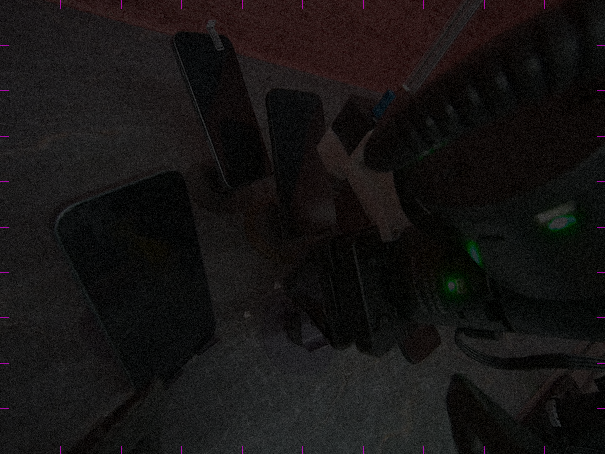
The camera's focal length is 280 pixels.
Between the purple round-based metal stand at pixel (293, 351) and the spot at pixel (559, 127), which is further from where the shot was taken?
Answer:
The purple round-based metal stand at pixel (293, 351)
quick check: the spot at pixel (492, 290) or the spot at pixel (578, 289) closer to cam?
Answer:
The spot at pixel (578, 289)
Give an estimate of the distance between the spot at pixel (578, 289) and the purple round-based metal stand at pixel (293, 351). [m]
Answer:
0.252 meters
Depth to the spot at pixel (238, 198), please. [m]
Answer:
0.371 meters
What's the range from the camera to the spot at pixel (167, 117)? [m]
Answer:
0.397 meters
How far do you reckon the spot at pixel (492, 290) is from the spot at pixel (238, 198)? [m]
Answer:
0.303 meters
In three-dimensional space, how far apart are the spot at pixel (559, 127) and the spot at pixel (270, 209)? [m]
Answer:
0.322 meters
